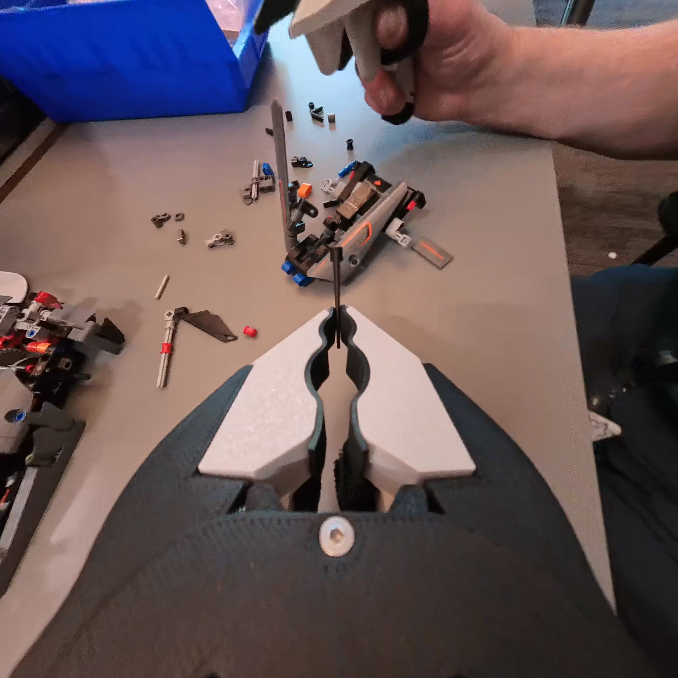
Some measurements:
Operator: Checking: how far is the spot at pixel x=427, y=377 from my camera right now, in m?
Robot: Approximately 0.089 meters
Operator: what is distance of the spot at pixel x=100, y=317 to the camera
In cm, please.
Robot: Approximately 24.5 centimeters
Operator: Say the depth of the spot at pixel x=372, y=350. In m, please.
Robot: Approximately 0.101 meters
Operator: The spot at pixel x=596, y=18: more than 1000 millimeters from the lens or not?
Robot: Yes
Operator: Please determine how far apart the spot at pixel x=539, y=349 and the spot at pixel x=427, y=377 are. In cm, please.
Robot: Approximately 15.8 centimeters
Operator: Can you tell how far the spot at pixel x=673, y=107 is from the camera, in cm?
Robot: Approximately 23.7 centimeters
